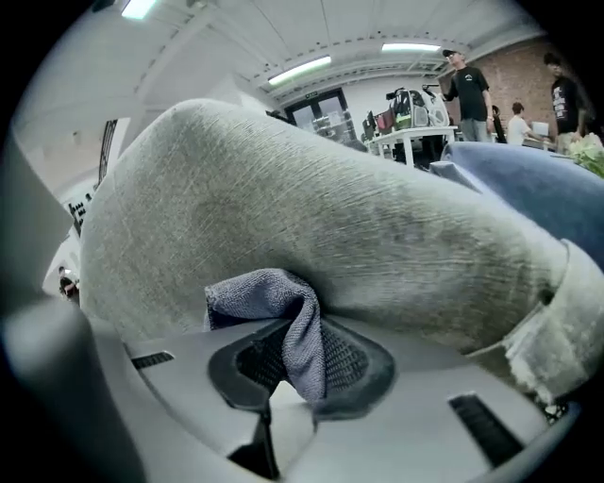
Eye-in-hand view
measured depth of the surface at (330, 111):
341 cm
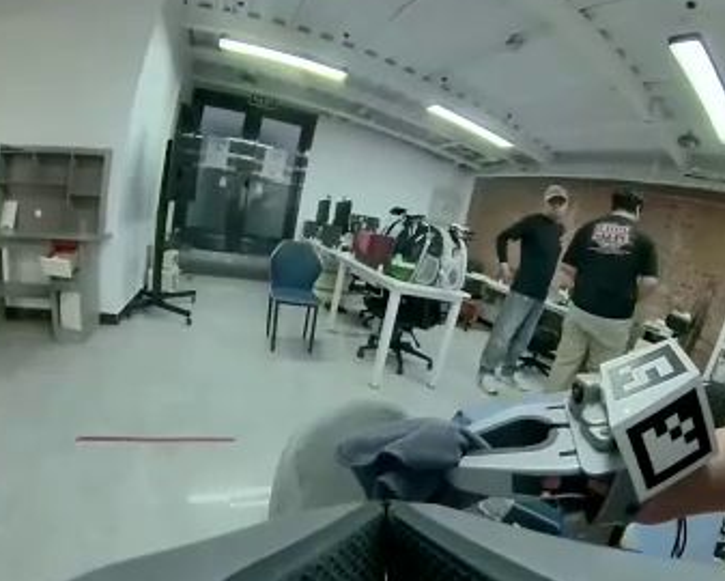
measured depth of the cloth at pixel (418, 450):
21 cm
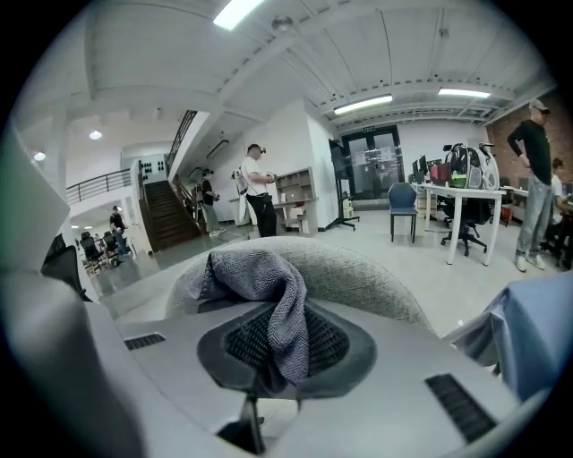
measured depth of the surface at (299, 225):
263 cm
